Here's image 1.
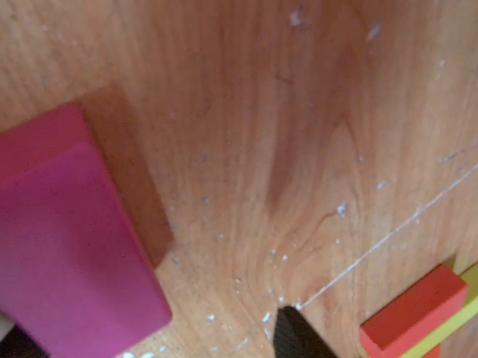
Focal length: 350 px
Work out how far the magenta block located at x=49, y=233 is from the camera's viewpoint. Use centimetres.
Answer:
Approximately 6.1 cm
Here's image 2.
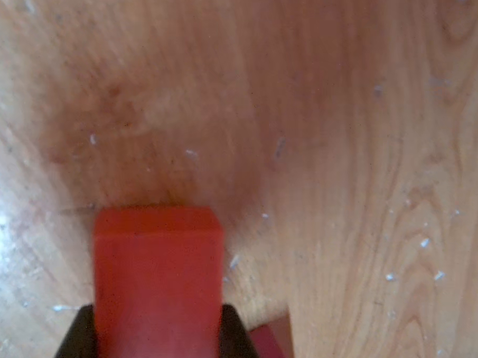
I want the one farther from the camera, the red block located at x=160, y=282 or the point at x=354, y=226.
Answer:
The point at x=354, y=226
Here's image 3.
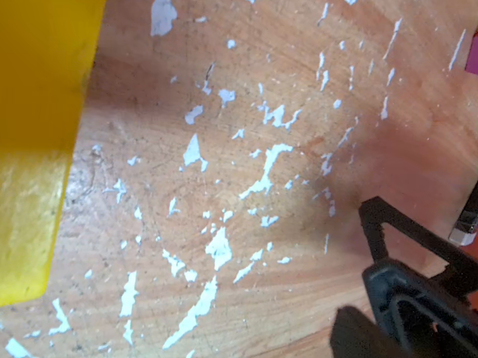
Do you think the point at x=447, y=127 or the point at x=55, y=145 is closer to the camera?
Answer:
The point at x=55, y=145
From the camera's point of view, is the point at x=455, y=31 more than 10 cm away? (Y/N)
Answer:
Y
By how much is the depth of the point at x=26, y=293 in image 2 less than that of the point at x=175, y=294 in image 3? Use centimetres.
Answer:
7.2 cm
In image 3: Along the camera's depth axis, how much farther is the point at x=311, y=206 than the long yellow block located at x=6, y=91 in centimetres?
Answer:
Approximately 15.8 cm
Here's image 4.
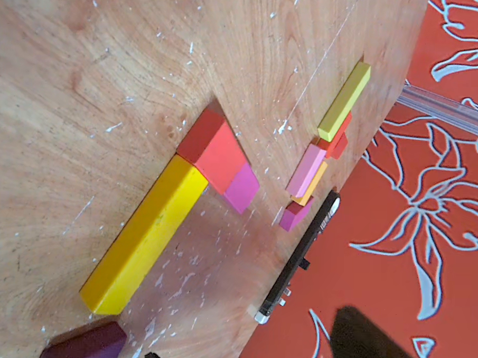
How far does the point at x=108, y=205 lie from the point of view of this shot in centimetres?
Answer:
Approximately 17.1 cm
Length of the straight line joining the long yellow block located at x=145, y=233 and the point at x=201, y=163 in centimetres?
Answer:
Approximately 4.8 cm
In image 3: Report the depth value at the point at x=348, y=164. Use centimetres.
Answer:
Approximately 23.4 cm
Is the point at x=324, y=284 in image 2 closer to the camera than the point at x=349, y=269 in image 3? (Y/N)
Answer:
Y
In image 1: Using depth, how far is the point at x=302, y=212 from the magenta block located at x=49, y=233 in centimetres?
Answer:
Approximately 8.9 cm
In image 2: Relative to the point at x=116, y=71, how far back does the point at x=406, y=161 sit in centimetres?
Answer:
Approximately 5.9 cm
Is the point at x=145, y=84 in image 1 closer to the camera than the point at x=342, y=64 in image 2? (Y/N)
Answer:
Y
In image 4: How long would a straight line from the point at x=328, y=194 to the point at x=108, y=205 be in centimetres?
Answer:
Approximately 60.2 cm
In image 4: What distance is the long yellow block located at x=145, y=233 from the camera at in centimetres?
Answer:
Approximately 19.2 cm
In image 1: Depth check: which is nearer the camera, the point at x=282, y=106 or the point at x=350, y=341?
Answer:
The point at x=282, y=106
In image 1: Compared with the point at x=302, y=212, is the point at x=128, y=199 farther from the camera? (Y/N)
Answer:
N
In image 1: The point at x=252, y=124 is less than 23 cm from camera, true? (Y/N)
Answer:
Y
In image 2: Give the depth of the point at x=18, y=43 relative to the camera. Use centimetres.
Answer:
Approximately 5.9 cm
